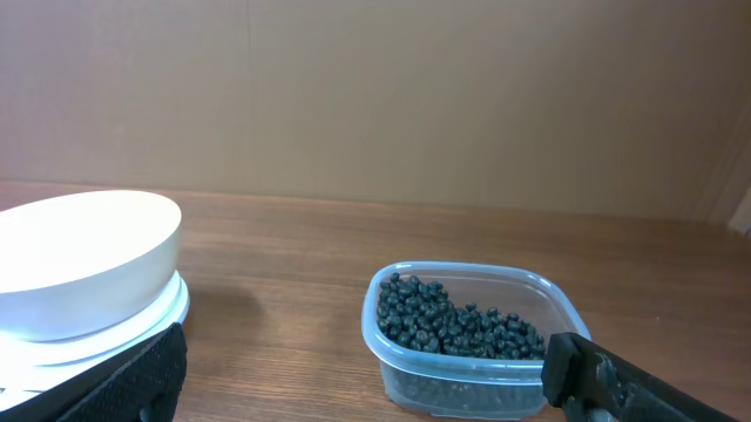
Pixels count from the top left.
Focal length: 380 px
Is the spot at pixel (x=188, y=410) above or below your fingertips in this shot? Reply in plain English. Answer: The spot at pixel (x=188, y=410) appears below the fingertips in the shot.
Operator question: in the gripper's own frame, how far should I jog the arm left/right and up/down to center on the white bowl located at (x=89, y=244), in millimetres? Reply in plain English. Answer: To line the gripper up with the white bowl located at (x=89, y=244) in its own frame, it should move 281mm left and 115mm down.
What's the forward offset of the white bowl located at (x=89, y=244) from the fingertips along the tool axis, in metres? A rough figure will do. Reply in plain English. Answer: Along the gripper's pointing direction, the white bowl located at (x=89, y=244) lies ahead of the fingertips by 0.25m.
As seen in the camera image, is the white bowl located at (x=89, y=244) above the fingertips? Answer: Yes.
